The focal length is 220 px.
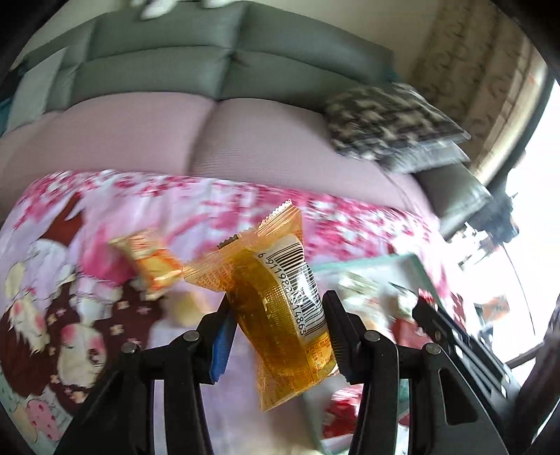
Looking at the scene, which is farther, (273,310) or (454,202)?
(454,202)

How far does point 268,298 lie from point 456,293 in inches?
20.09

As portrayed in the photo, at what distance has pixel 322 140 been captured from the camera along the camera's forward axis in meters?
0.552

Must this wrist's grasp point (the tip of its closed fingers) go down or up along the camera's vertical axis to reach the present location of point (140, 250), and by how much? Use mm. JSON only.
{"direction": "up", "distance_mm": 24}

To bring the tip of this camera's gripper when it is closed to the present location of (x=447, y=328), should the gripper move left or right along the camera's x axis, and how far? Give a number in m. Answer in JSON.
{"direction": "right", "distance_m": 0.118}

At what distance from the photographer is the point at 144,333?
0.617 feet

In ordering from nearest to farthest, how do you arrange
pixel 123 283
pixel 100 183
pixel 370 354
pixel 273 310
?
pixel 370 354 → pixel 273 310 → pixel 123 283 → pixel 100 183

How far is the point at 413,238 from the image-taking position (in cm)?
43.2

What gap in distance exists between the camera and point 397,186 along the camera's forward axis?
1.809 ft

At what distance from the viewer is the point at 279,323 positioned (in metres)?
0.096

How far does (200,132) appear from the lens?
539mm

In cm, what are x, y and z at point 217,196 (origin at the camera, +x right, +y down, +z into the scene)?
(-10.2, -7.3, 33.8)

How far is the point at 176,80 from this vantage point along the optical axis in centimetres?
60.3

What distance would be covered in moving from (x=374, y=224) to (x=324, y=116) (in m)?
0.547

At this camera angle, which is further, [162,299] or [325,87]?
[325,87]

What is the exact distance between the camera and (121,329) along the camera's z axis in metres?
0.179

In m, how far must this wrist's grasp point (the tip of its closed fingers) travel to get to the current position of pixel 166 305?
0.161

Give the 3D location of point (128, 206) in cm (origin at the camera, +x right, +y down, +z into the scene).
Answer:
(-23.1, -5.2, 26.7)

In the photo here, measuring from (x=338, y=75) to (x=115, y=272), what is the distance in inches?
42.42

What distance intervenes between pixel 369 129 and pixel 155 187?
0.546m

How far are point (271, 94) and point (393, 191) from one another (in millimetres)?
607

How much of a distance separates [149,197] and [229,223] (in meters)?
0.143

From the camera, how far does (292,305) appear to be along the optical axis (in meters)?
0.095

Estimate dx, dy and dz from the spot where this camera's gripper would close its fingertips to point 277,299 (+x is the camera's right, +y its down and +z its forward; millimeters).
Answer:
(0, -8, -37)

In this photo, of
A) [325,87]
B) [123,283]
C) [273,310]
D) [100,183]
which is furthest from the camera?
[325,87]

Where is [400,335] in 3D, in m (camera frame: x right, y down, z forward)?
(0.151, 0.118, 0.218)

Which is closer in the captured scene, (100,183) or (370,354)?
(370,354)
